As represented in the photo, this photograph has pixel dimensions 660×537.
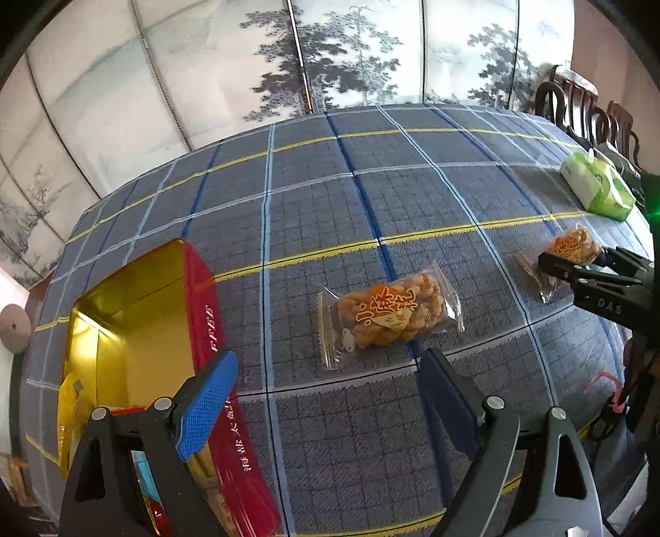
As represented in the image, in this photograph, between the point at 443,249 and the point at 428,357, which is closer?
the point at 428,357

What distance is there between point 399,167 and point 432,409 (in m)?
0.26

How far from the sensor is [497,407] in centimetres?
6.2

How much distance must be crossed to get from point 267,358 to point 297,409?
0.144ft

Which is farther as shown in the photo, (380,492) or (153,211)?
(153,211)

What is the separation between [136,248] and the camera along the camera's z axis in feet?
0.89

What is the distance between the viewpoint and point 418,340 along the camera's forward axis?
0.17 meters

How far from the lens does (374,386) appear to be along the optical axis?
0.15 m

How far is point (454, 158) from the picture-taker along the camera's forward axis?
28.2cm

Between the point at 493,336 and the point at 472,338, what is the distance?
0.061 feet

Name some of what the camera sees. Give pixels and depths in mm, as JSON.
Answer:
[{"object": "tin", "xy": [202, 314], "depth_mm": 162}]

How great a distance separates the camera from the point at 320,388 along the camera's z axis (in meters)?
0.16

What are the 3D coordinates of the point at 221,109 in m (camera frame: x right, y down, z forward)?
(-0.386, -0.614, 0.702)

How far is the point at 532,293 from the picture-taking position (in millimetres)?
169

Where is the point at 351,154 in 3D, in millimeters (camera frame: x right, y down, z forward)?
(29, -167, 305)

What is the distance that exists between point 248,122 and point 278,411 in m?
0.94

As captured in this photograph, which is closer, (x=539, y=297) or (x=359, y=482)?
(x=359, y=482)

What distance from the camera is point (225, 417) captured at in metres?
0.13
